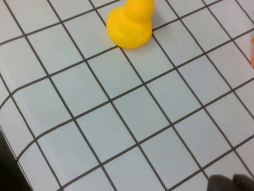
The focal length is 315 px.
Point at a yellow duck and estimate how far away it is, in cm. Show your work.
Position in the image: (130, 20)
Edges: (107, 17), (151, 21)
Span in pixels = √((151 − 107)² + (21 − 17)²) = 44 px
Physical span ≈ 4.5 cm
Distance = focal length × physical span / span in pixels = 315 × 4.5 / 44 = 32.2 cm
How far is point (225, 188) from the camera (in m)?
0.099
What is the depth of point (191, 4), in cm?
35.1
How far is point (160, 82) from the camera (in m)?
0.307
